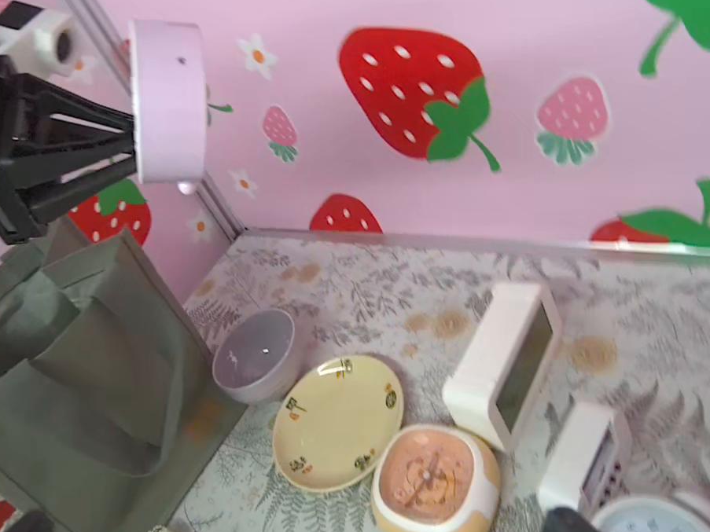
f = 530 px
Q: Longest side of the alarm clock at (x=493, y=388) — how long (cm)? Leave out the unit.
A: 14
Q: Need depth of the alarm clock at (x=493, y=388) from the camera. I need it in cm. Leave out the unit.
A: 43
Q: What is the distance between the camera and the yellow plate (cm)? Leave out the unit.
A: 58
